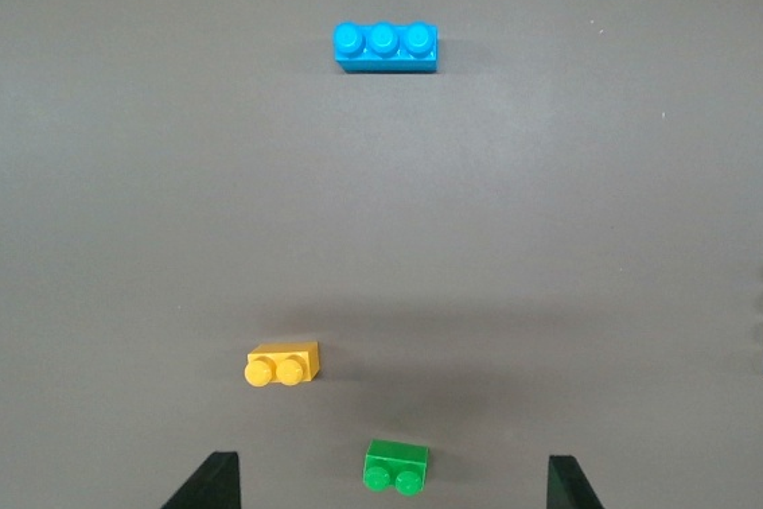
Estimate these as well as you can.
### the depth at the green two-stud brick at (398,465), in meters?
approx. 0.528 meters

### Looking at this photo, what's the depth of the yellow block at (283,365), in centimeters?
approx. 50.3 centimeters

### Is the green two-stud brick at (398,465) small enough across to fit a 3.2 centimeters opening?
nope

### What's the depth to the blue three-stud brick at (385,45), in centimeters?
approx. 46.2 centimeters

